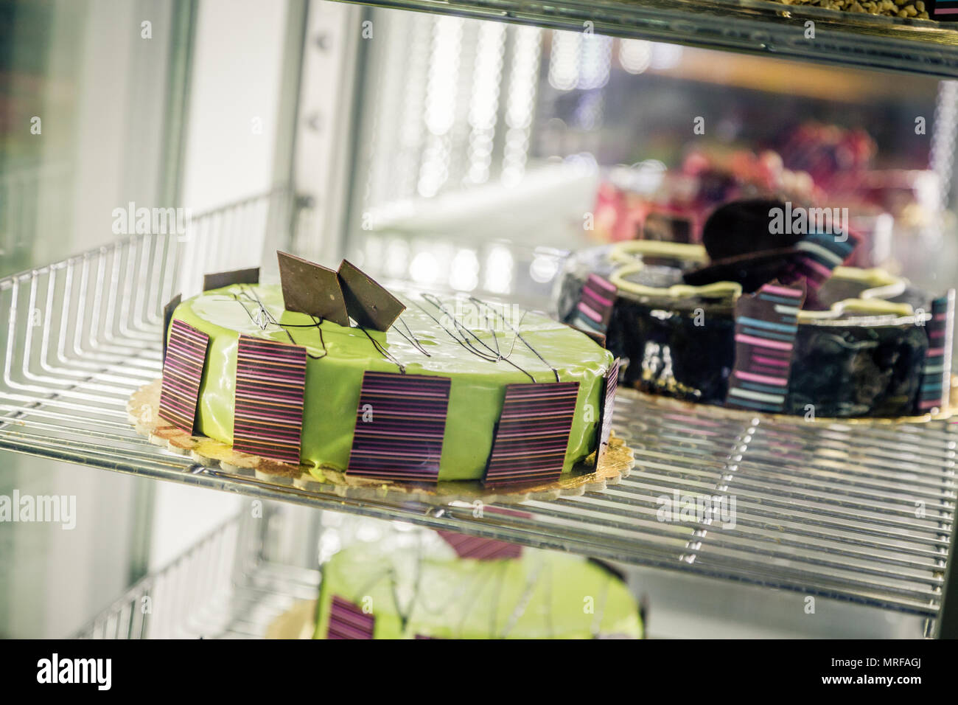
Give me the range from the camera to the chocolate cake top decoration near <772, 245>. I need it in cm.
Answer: 97.5 centimetres
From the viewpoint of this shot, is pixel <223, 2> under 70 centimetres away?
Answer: no
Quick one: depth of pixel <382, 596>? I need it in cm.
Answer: 103.5 centimetres
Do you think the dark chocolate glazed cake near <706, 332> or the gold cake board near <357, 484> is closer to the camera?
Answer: the gold cake board
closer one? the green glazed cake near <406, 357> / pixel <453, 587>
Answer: the green glazed cake near <406, 357>
